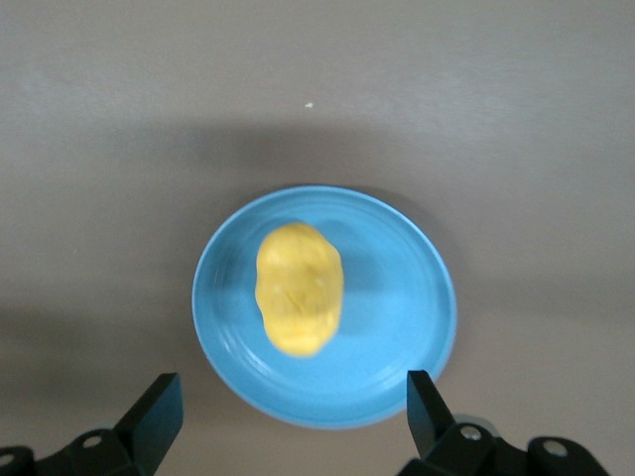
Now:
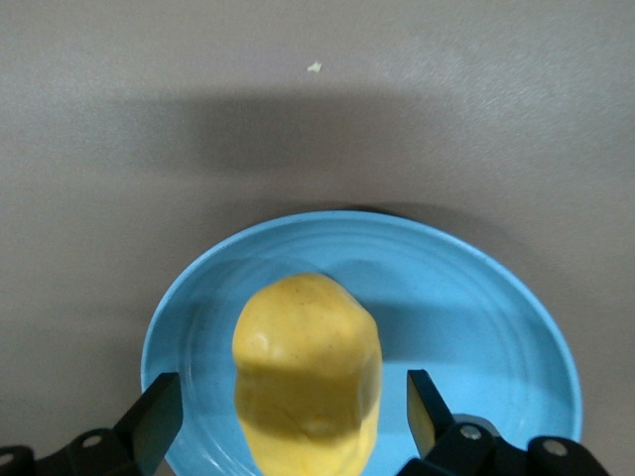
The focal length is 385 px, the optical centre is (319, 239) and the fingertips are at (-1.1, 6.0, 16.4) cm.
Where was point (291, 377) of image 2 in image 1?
[292, 275]
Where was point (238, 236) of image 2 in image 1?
[258, 201]
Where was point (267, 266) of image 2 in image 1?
[275, 222]
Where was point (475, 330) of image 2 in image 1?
[400, 267]
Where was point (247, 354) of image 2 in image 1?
[267, 263]
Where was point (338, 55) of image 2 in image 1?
[324, 98]
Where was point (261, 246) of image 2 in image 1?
[272, 208]
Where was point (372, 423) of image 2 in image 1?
[336, 312]
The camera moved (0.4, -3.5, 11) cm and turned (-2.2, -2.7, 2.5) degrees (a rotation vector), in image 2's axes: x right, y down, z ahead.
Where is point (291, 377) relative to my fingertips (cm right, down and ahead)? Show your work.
Same point in image 1: (292, 275)
Lens distortion: small
With the camera's turn undone = (292, 275) rotated by (2.2, 2.7, -2.5) degrees = (311, 261)
Parallax in y = 261 - 377 = -116 px
Pixels from centre = 261 - 239 = 22 px
Depth = (focal length * move down - pixels from centre * move ahead) / parallax = (385 * (-3.5) - 22 * 11) / (-116) = (-1347.5 - 242) / (-116) = -1589.5 / (-116) = 13.7 cm
Right of the camera = (x - centre x) * depth / focal length = (291 - 319) * 13.7 / 385 = -1.0 cm
Down from the camera = (y - centre y) * depth / focal length = (377 - 239) * 13.7 / 385 = 4.9 cm
Offset = (right, down, depth) - fingertips = (-1.0, 4.9, 13.7) - (-1.1, 6.0, 16.4) = (0.1, -1.1, -2.7) cm
If I closed now, would that point be between the fingertips? maybe
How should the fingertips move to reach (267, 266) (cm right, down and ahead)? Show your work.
Same point in image 1: (275, 222)
Lens distortion: small
With the camera's turn undone = (275, 222) rotated by (2.2, 2.7, -2.5) degrees = (292, 209)
Parallax in y = 209 - 266 = -57 px
Pixels from centre = 209 - 239 = -30 px
Depth = (focal length * move down - pixels from centre * move ahead) / parallax = (385 * (-3.5) - (-30) * 11) / (-57) = (-1347.5 - (-330)) / (-57) = -1017.5 / (-57) = 17.9 cm
Right of the camera = (x - centre x) * depth / focal length = (267 - 319) * 17.9 / 385 = -2.4 cm
Down from the camera = (y - centre y) * depth / focal length = (266 - 239) * 17.9 / 385 = 1.3 cm
Offset = (right, down, depth) - fingertips = (-2.4, 1.3, 17.9) - (-1.1, 6.0, 16.4) = (-1.3, -4.7, 1.5) cm
If I closed now, would that point be between the fingertips? no
